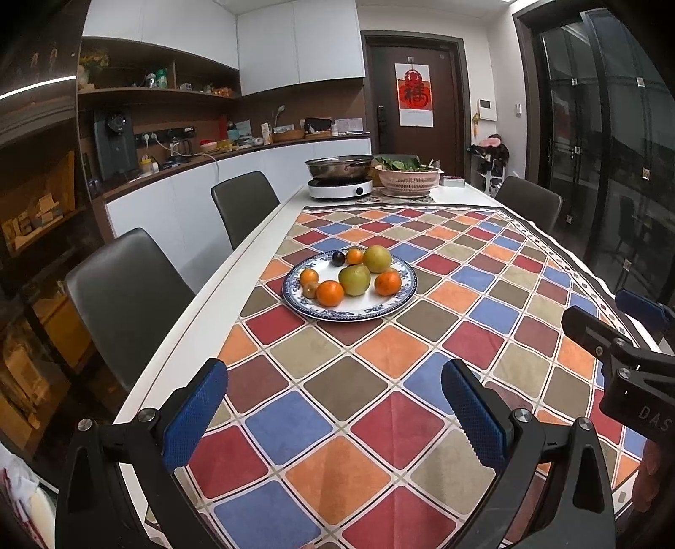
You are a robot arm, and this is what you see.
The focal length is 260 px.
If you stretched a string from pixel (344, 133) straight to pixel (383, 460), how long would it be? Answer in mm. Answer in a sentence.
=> In the real scene, pixel (344, 133) and pixel (383, 460) are separated by 2294 millimetres, point to point.
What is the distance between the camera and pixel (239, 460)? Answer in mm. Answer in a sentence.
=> The distance from the camera to pixel (239, 460) is 194 millimetres.
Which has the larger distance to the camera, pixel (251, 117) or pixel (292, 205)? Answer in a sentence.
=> In terms of distance to the camera, between pixel (251, 117) and pixel (292, 205) the larger belongs to pixel (251, 117).
